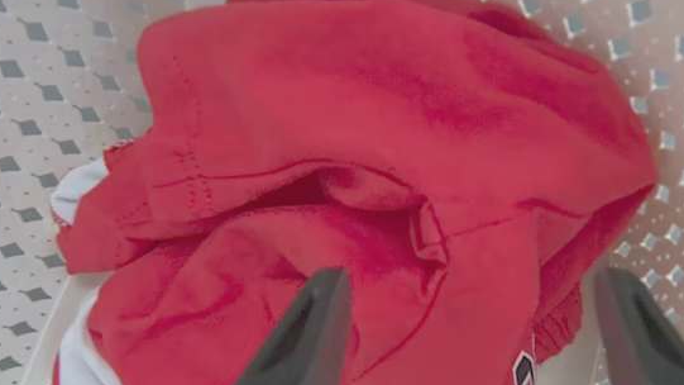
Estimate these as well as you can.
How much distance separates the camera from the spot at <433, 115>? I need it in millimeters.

158 mm

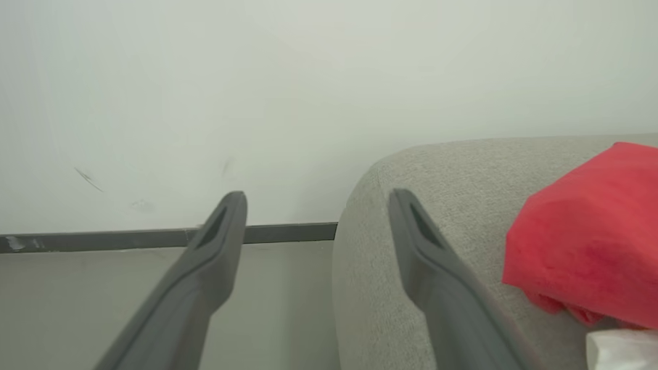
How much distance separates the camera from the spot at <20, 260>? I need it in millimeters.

713 mm

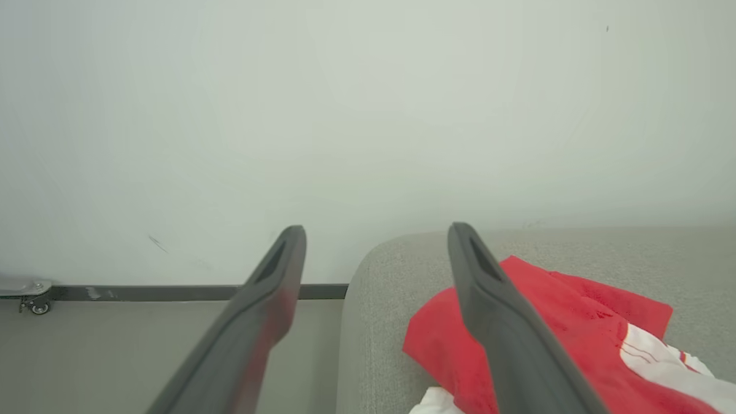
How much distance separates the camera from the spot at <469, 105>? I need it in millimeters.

691 mm

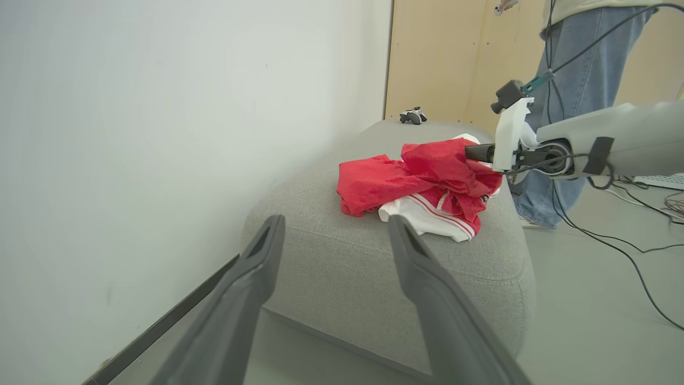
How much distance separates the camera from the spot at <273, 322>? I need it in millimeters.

723 mm

